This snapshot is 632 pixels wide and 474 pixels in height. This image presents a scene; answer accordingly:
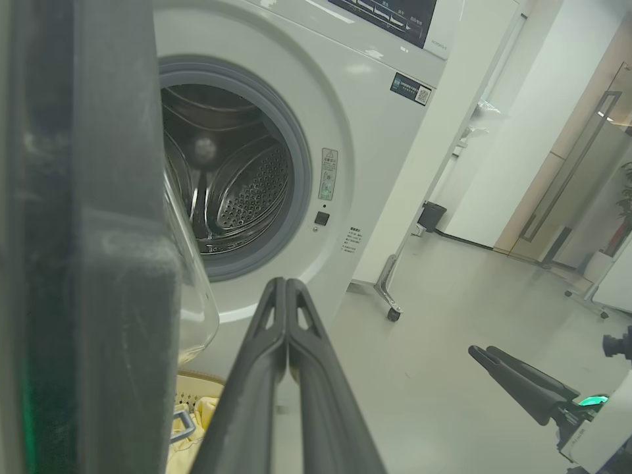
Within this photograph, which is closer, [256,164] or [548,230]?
[256,164]

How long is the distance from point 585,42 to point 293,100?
13.328ft

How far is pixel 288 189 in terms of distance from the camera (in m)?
0.48

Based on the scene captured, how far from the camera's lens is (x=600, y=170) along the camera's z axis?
390.9 centimetres

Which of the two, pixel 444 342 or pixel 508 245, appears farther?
pixel 508 245

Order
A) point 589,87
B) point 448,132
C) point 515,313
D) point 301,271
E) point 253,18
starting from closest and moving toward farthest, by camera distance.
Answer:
point 253,18, point 301,271, point 448,132, point 515,313, point 589,87

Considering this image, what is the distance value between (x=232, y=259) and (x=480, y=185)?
11.493ft

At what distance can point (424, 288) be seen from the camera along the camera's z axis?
5.903 feet

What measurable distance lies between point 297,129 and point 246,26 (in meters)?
0.14

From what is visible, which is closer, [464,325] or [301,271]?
[301,271]

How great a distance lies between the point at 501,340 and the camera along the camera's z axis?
5.080 ft

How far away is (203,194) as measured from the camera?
48.6 cm

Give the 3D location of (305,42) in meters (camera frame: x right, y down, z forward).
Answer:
(-0.012, -0.247, 0.405)

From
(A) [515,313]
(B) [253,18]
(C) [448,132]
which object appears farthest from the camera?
(A) [515,313]

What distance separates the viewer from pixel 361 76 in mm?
445

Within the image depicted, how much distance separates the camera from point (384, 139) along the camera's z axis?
48.8cm

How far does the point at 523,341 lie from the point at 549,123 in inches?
109.47

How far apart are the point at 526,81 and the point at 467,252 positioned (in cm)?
168.1

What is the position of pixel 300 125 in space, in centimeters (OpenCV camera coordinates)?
(-2.1, -15.4, 44.8)

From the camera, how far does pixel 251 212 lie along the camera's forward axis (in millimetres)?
518

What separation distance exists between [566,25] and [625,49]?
870mm

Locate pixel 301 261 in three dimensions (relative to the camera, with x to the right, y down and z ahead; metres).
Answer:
(-0.025, 0.041, 0.546)

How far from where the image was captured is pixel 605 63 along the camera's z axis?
10.894 ft
